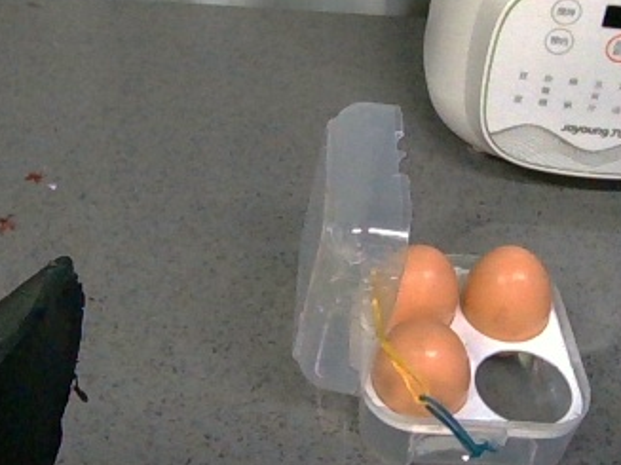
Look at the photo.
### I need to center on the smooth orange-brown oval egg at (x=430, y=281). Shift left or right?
right

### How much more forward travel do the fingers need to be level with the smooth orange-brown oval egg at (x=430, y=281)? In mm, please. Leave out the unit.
190

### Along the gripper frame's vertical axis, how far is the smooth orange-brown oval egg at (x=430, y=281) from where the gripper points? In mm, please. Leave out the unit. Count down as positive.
168

